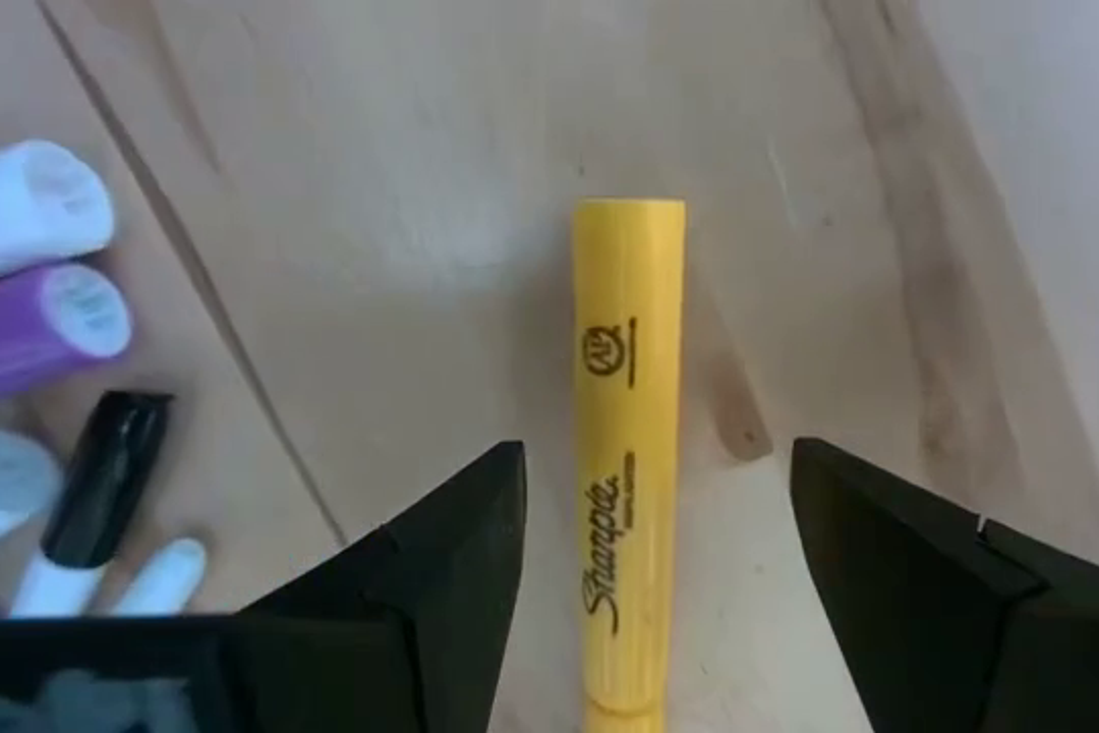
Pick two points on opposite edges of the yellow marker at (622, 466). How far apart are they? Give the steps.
True size ≈ 1.7 cm
Edge pixels: (579, 466), (676, 466)
Apparent size = 676 − 579 = 97 px
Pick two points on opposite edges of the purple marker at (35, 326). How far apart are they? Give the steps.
True size ≈ 1.7 cm
Edge pixels: (18, 276), (54, 378)
Apparent size = √((54 − 18)² + (378 − 276)²) = 108 px
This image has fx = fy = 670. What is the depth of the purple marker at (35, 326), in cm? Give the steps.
Distance = focal length × true size ÷ apparent size = 670 × 1.7 ÷ 108 = 10.5 cm
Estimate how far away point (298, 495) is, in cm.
13.0
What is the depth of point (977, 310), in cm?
12.2
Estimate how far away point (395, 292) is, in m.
0.12
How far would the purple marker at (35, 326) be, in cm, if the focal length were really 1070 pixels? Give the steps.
Distance = focal length × true size ÷ apparent size = 1070 × 1.7 ÷ 108 = 16.8 cm
